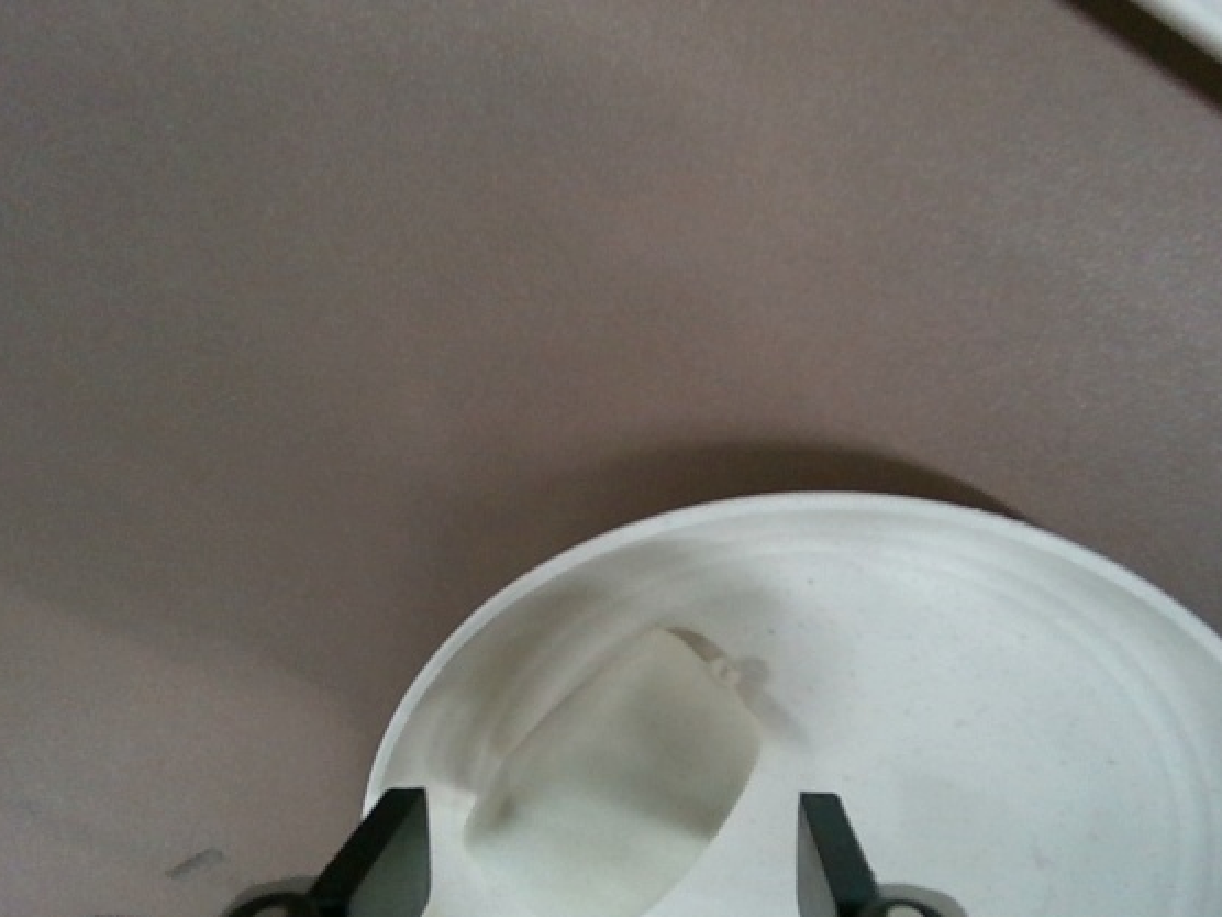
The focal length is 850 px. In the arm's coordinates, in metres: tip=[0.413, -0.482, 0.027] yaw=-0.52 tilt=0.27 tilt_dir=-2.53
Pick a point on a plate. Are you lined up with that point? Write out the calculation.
Plate: at (1045, 748)
Spot straight below the gripper: (618, 827)
Offset right in the picture ~ 0.089 m
Offset up in the picture ~ 0.010 m
Picture right, in the arm's axes = (cos(yaw), sin(yaw)) = (cos(-0.52), sin(-0.52)) = (0.868, -0.497)
Picture up, in the arm's axes = (-sin(yaw), cos(yaw)) = (0.497, 0.868)
Move = offset right * picture right + offset up * picture up = 0.089 * (0.868, -0.497) + 0.010 * (0.497, 0.868) = (0.082, -0.036) m
New position = tip + move = (0.413, -0.482) + (0.082, -0.036) = (0.495, -0.518) m
Length of the move = sqrt(0.082**2 + (-0.036)**2) = 0.090 m
Lined up (within 0.02 m)? 0.090 >= 0.02, so no
